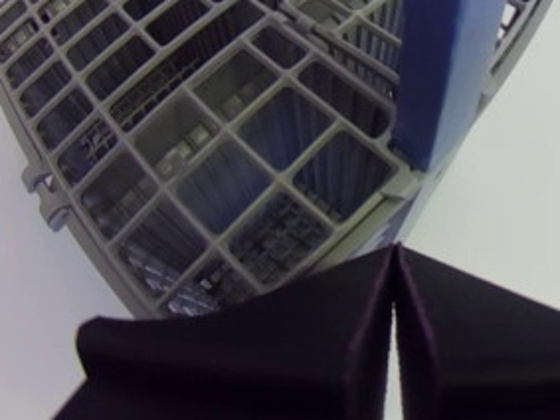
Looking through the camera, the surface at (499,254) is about 201 millimeters away.
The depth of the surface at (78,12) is 130 millimeters.
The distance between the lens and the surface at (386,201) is 111 millimeters.
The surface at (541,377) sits 35 millimeters from the camera.
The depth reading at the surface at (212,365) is 42 millimeters.
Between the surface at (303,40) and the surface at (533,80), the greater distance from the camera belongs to the surface at (533,80).
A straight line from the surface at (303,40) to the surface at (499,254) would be 147 millimeters long.
